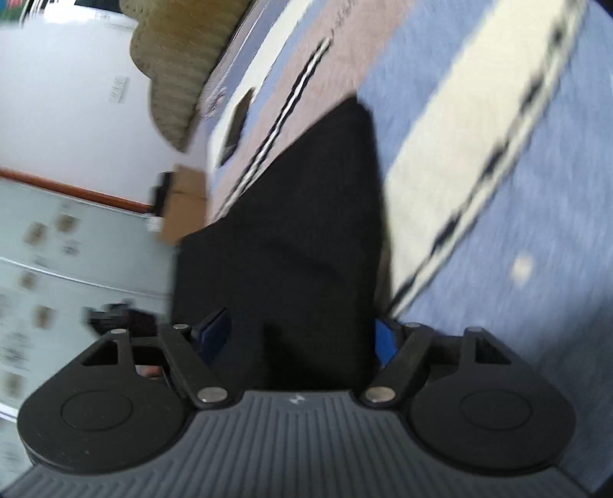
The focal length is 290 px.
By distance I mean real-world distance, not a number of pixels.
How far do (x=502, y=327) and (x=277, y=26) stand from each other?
68.5 cm

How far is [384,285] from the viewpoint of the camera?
5.33 inches

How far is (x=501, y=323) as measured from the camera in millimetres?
87

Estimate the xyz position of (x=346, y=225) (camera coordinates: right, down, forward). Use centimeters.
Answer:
(2.6, -1.1, 15.1)

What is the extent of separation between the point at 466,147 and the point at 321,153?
0.300ft

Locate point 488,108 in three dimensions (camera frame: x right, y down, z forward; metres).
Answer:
(0.094, -0.066, 0.105)

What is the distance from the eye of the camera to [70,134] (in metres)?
1.325

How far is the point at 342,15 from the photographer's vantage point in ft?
0.854

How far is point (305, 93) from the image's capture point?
0.287 meters

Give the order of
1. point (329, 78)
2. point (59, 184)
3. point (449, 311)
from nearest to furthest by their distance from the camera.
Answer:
point (449, 311) < point (329, 78) < point (59, 184)

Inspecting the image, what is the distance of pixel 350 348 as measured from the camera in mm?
130

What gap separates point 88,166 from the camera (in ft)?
4.943

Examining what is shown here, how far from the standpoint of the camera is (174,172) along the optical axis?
62.23 inches

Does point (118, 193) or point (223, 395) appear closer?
point (223, 395)

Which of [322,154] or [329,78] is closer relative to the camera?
[322,154]

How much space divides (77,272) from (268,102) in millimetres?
1445

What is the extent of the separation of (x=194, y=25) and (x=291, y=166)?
1.601m

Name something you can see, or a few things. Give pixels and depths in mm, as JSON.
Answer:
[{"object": "pants", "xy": [299, 245], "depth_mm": 175}]
